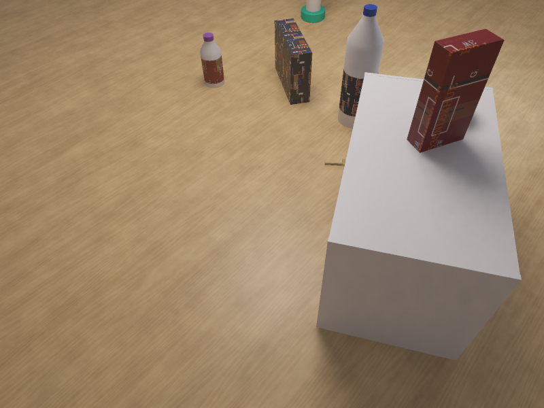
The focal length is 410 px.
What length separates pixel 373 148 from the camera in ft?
2.269

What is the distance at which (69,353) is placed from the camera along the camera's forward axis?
29.10 inches

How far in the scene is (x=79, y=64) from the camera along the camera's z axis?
1.403m

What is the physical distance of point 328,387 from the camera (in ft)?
2.271

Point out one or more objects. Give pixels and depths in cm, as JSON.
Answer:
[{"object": "box", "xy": [453, 88], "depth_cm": 60.0}, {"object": "bottle", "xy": [360, 62], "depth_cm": 100.1}]

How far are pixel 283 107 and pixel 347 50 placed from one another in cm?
27.0

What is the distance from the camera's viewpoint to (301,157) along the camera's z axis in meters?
1.072

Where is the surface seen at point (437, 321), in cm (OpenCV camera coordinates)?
(25.6, 18.1, 64.1)

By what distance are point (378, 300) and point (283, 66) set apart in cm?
82.3

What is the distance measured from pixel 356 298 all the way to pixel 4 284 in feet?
2.290

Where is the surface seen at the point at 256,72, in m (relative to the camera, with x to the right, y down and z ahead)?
(-0.052, -0.428, 1.349)

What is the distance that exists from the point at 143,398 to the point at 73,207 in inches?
19.39

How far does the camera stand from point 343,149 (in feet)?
3.569

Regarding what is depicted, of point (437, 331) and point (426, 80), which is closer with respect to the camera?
point (426, 80)

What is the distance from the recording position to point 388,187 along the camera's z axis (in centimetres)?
63.2

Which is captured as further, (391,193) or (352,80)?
(352,80)

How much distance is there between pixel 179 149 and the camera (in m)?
1.101

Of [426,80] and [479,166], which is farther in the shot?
[479,166]
